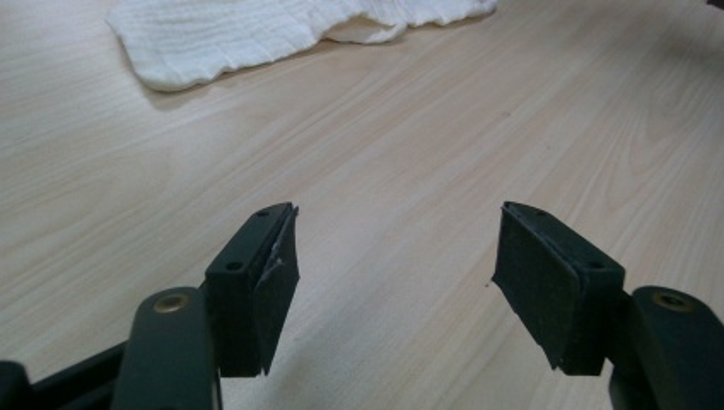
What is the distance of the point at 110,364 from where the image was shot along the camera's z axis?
0.061 metres

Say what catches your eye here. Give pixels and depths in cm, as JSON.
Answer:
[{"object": "cloth", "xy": [238, 40], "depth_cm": 24.1}]

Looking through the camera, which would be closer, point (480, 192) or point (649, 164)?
point (480, 192)

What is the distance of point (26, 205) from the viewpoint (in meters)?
0.159

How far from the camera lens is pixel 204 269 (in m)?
0.154

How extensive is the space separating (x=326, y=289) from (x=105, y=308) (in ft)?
0.278

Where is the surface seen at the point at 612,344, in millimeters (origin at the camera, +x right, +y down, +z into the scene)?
(46, 26, 68)

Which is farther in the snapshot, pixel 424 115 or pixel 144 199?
pixel 424 115

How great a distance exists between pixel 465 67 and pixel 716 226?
17.6 centimetres

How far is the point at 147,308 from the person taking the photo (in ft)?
0.218

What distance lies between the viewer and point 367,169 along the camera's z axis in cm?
19.6

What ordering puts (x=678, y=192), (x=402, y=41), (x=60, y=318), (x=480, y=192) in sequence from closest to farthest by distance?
(x=60, y=318) < (x=480, y=192) < (x=678, y=192) < (x=402, y=41)

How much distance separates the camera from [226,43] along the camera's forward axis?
0.779 feet

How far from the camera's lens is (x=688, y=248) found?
19.6 cm

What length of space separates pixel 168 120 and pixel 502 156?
0.614ft

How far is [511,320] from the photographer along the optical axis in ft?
0.525

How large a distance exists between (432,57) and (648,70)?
180 mm

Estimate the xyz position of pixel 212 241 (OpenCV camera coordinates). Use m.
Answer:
(-0.065, 0.016, 0.161)
